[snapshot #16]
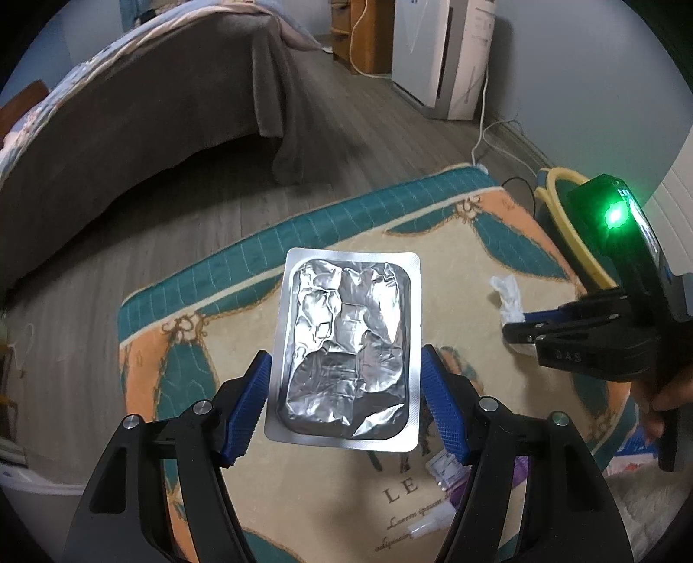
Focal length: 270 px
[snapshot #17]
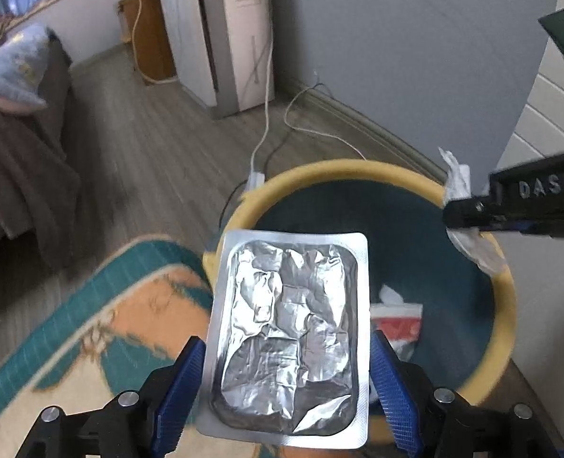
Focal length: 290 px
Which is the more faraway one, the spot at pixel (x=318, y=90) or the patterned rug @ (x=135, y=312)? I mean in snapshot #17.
the spot at pixel (x=318, y=90)
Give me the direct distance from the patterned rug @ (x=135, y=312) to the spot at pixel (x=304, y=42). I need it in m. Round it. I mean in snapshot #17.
0.85 m
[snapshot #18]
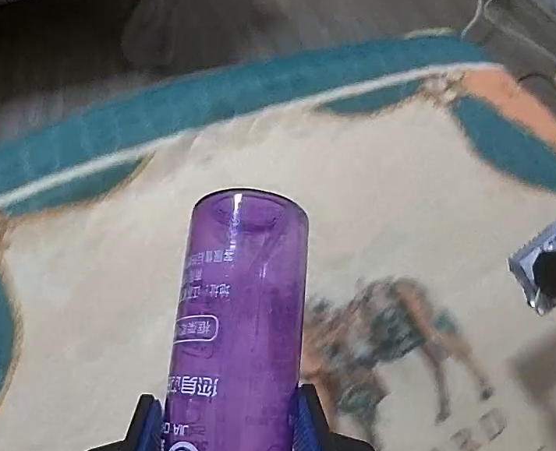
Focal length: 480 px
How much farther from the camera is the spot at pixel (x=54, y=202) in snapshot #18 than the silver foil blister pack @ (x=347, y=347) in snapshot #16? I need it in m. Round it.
0.14 m
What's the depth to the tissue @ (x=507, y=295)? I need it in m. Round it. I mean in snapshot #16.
0.22 m
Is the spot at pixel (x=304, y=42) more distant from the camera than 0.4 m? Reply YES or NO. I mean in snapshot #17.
YES
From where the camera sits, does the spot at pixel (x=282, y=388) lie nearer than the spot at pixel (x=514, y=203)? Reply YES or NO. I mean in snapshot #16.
YES
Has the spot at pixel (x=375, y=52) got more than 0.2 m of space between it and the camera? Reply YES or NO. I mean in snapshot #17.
YES
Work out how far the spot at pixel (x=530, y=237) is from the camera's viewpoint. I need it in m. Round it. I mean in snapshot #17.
0.29 m
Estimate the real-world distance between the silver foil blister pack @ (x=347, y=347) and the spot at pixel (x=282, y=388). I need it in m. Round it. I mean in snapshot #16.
0.03 m
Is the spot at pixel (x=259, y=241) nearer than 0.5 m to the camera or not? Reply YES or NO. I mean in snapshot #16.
YES
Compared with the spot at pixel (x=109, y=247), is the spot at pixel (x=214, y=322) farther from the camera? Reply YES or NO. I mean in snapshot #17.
NO
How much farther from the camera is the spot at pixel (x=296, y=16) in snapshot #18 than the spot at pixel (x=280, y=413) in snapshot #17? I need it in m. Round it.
0.73 m
